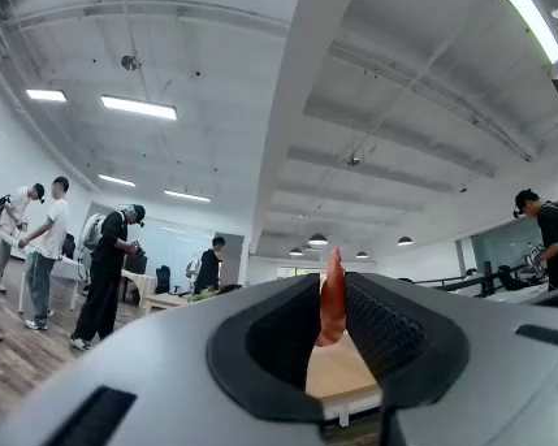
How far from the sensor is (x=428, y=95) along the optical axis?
1718mm

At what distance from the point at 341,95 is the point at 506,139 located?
3412mm

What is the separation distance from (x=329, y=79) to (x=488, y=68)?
227.5 cm

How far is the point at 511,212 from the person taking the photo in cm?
312.5

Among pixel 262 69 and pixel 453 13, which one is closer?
pixel 453 13

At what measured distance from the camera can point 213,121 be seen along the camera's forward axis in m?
3.429

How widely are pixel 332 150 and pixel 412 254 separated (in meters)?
5.433

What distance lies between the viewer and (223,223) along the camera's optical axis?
21.085 ft

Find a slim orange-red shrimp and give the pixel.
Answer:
[332,306]

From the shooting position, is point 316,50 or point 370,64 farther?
point 370,64

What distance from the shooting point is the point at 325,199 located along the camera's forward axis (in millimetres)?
5847

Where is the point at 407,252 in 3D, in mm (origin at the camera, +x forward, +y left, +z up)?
(6579, -4809, -1356)

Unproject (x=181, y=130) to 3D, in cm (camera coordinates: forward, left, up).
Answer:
(380.6, 212.9, 181.2)

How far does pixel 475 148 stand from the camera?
9.008 feet

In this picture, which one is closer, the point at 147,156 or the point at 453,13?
the point at 453,13

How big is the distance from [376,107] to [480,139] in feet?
8.704

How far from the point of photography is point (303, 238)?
27.081 ft

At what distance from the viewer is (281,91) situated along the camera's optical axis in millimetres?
1001
